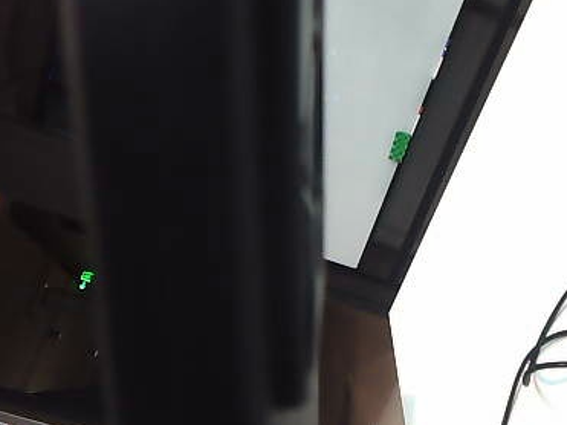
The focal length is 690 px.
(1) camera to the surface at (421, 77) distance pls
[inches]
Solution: ~104.2 in
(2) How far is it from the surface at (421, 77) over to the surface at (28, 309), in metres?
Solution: ~2.201 m
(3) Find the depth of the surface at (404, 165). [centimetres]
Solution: ~276.9 cm
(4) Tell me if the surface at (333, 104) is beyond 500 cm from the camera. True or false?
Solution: false
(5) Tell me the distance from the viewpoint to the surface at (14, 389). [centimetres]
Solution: ~364.5 cm
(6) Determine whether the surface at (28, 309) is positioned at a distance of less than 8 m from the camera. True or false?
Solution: true
